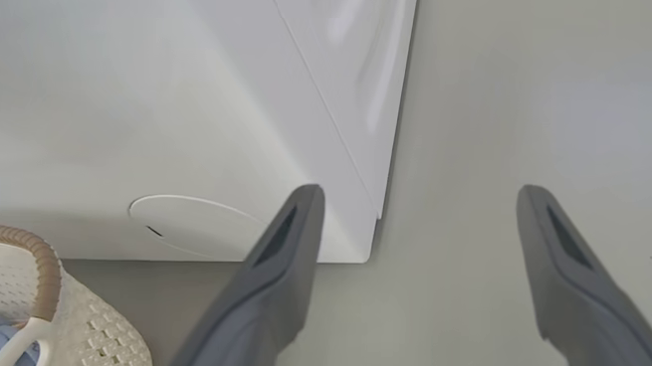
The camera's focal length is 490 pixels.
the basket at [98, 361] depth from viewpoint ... 34.9 cm
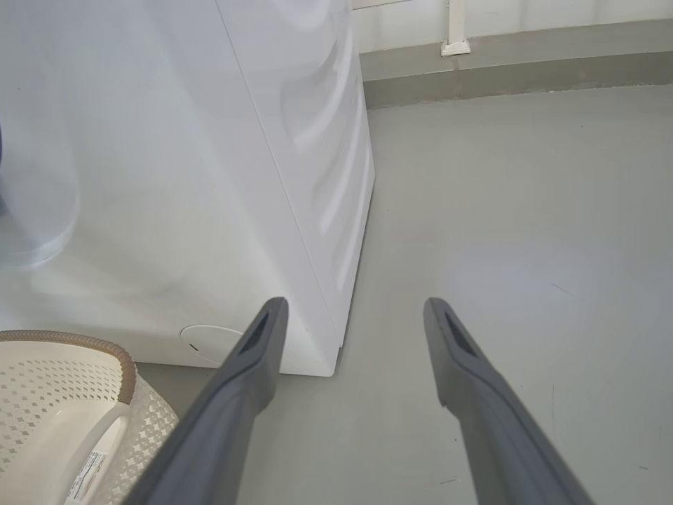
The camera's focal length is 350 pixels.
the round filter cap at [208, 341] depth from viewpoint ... 37.4 cm
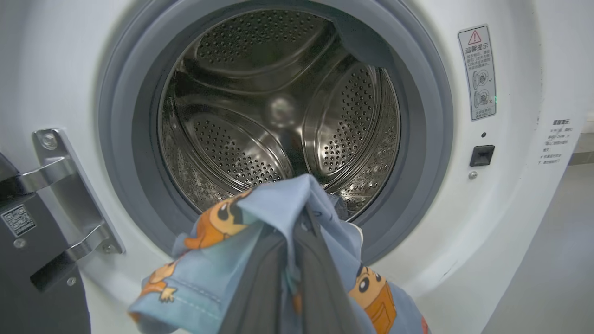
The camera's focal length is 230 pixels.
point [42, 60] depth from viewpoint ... 16.8 cm
